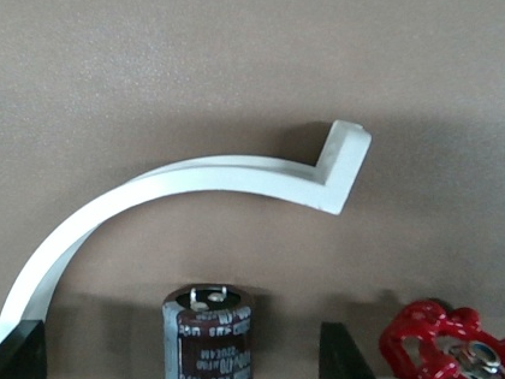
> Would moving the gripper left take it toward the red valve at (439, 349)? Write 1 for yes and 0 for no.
0
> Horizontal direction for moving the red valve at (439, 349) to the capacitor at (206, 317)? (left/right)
Left
